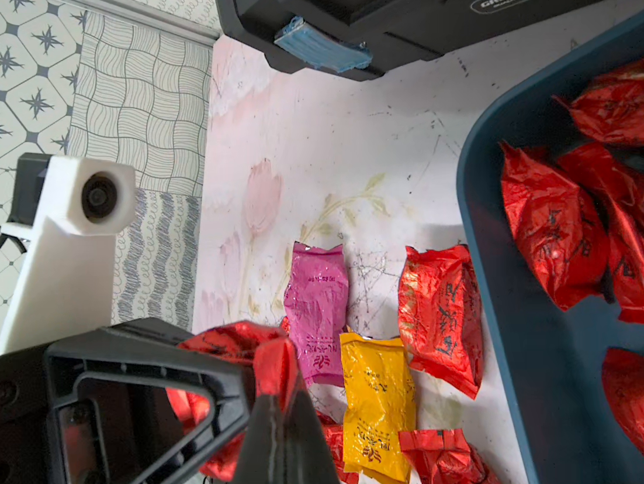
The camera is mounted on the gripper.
Centring the red tea bag at <438, 292> horizontally in the photo means moving it to the left.
On the horizontal axis of the image, the yellow tea bag at <375, 363> is positioned relative to the gripper on the right.
